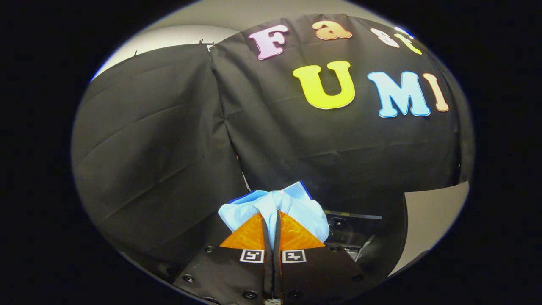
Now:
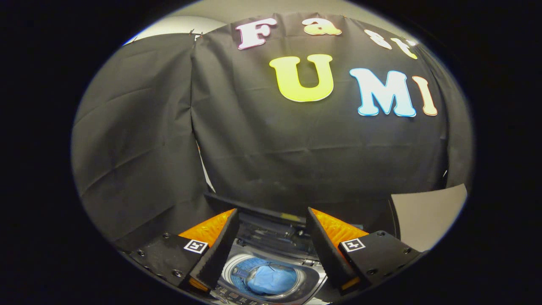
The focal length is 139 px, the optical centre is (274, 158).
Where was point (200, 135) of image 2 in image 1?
[238, 146]
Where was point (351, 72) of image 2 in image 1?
[369, 76]
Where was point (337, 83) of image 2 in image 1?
[357, 88]
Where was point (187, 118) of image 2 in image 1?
[224, 131]
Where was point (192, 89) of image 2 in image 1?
[222, 103]
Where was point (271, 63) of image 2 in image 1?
[294, 73]
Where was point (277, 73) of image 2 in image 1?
[302, 82]
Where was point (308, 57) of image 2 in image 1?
[328, 65]
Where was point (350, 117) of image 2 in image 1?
[372, 120]
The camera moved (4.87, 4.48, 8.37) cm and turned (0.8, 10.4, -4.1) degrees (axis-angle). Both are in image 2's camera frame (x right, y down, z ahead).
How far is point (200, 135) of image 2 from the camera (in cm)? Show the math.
Same point in image 1: (238, 146)
Lens distortion: too large to triangulate
Estimated depth ≈ 66.2 cm
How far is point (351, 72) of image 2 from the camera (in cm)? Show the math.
Same point in image 1: (369, 76)
Lens distortion: too large to triangulate
Estimated depth ≈ 50.0 cm
